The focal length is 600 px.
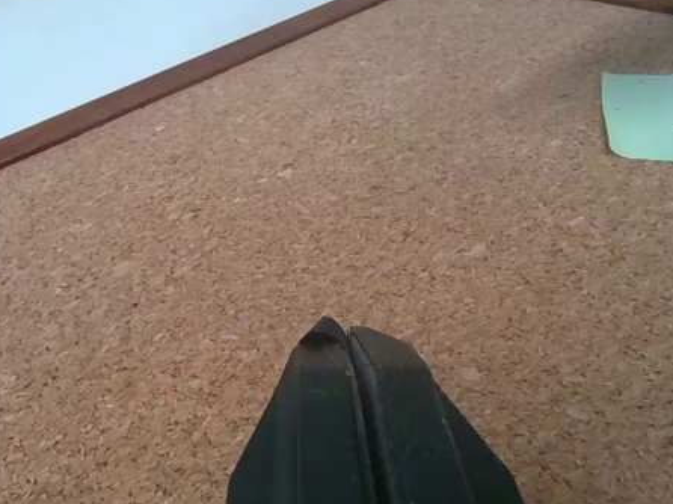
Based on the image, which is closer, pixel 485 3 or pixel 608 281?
pixel 608 281

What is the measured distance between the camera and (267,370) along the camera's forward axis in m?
0.12

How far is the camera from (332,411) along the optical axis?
7.0cm

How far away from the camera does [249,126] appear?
0.20m

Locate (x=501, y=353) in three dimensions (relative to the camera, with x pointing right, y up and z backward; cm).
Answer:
(3.2, -2.0, -11.5)

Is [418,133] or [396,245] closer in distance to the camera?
[396,245]

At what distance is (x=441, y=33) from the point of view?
0.784 feet

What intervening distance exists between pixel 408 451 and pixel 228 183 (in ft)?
0.40

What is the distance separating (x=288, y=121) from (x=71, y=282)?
8.8 cm

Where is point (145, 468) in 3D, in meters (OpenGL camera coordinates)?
(-0.034, -0.039, -0.102)

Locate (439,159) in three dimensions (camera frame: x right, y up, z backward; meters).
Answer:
(0.029, 0.026, -0.169)

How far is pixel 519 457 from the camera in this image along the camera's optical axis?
0.10 m

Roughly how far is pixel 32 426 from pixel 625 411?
0.11m

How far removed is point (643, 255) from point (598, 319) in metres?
0.02

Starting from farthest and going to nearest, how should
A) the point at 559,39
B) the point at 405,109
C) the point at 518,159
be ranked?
the point at 559,39 > the point at 405,109 > the point at 518,159

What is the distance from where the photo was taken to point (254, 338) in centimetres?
12.4

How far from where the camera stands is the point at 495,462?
7.0 cm

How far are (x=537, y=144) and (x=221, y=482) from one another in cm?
12.5

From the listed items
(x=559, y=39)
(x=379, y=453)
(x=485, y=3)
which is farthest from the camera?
(x=485, y=3)

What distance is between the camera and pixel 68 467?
0.340ft

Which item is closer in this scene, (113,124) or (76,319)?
(76,319)

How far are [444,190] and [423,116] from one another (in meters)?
0.04

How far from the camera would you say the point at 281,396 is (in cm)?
7.8
